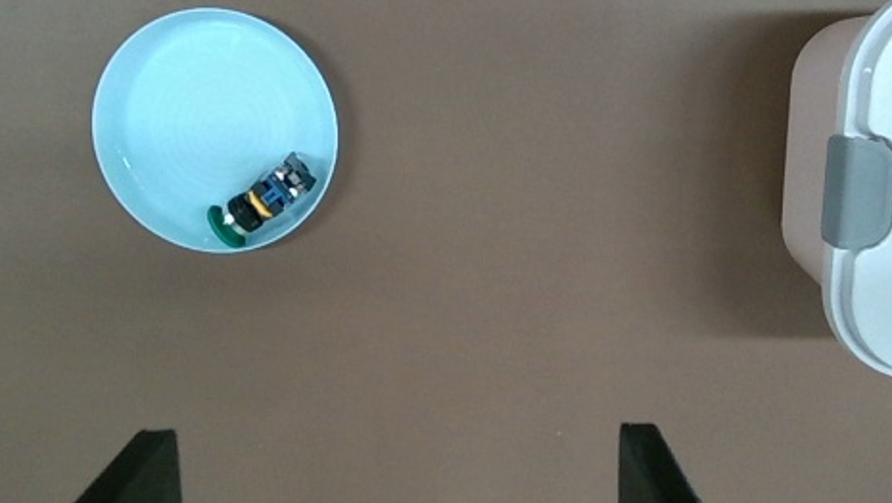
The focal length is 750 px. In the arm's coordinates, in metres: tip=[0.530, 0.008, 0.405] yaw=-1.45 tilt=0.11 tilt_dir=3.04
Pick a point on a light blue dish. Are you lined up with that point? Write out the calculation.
Light blue dish: at (208, 96)
Spot straight below the gripper: (450, 134)
Offset right in the image ≈ -0.183 m
Offset up in the image ≈ 0.033 m
Image right, in the arm's axes = (cos(yaw), sin(yaw)) = (cos(-1.45), sin(-1.45)) = (0.121, -0.993)
Image up, in the arm's axes = (-sin(yaw), cos(yaw)) = (0.993, 0.121)
Move = offset right × image right + offset up × image up = -0.183 × (0.121, -0.993) + 0.033 × (0.993, 0.121) = (0.011, 0.186) m
Target = tip + move = (0.530, 0.008) + (0.011, 0.186) = (0.541, 0.194) m
Length of the move = √(0.011² + 0.186²) = 0.186 m
Lined up (within 0.02 m)? 0.186 ≥ 0.02, so no
